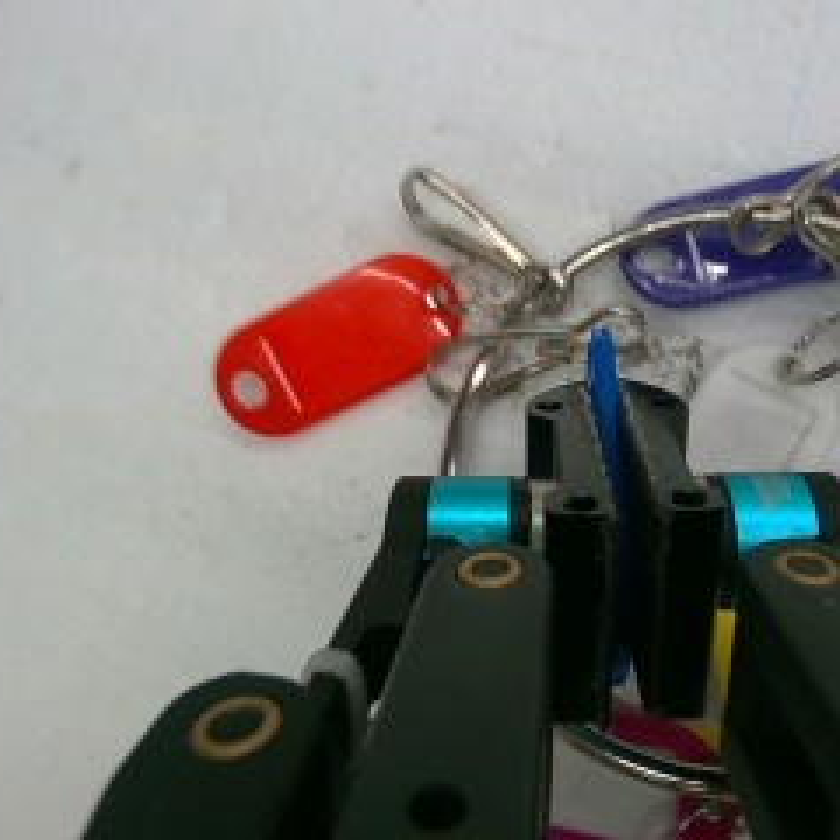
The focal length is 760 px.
Suppose the purple tag near (733, 264) is centered in the frame; which way should the camera turn to center the red tag near (337, 341) instead, left or right? Left.
When a scanner sweeps this picture from top to bottom, does it reach the white tag near (768, 411) later than the purple tag near (733, 264)? Yes.
If you stood in front of the camera facing into its lens, which hand would be on the side of the thin blue tag near (603, 372): right or left? Left.
If the camera image is displayed rotated a half-turn, which side, left or right, would the red tag near (337, 341) be on relative to the purple tag near (733, 264)? Right.
If the white tag near (768, 411) tows the thin blue tag near (603, 372) behind it, which way is the pair heading in the image, left or right? Right.
